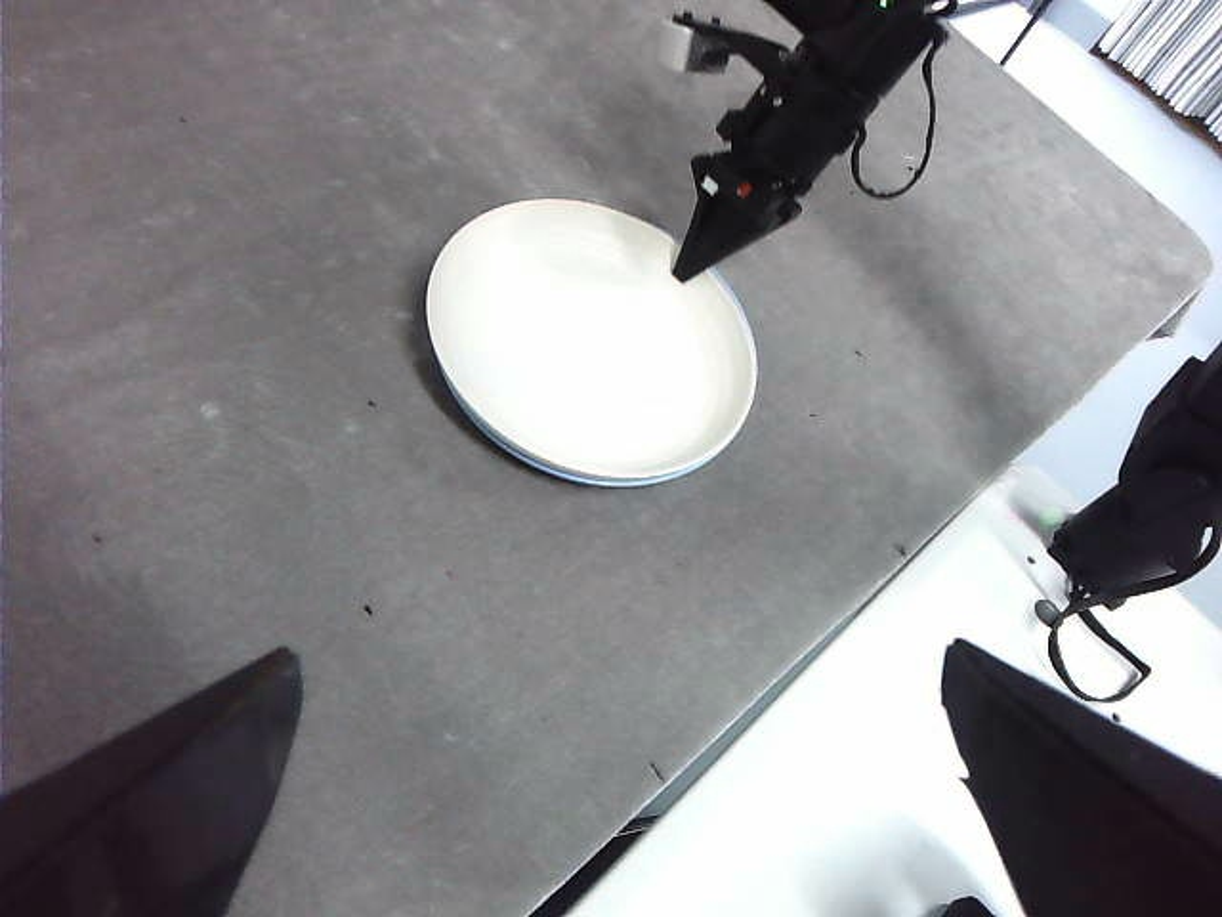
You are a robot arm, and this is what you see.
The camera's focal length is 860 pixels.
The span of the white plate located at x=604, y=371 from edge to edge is 205 millimeters.
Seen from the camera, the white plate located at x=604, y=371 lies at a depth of 533 millimeters.
